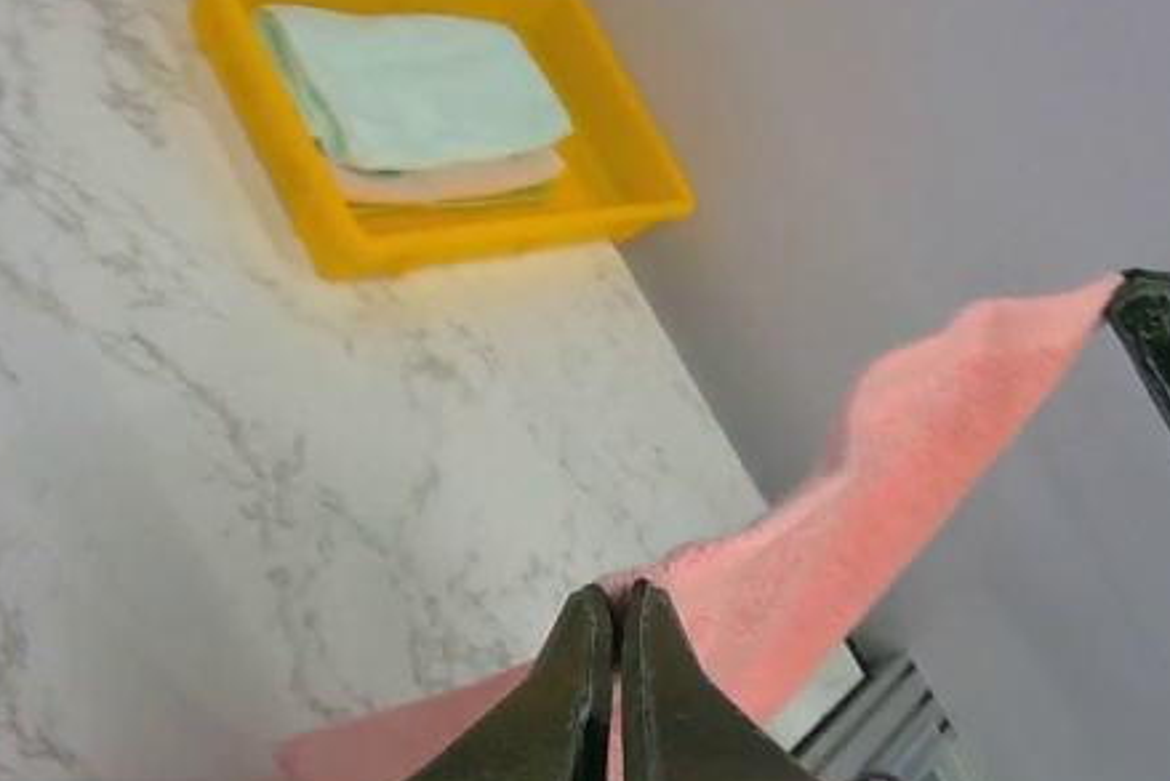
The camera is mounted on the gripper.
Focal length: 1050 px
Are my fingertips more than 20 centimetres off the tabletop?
Yes

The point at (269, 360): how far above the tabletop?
Approximately 0.0 centimetres

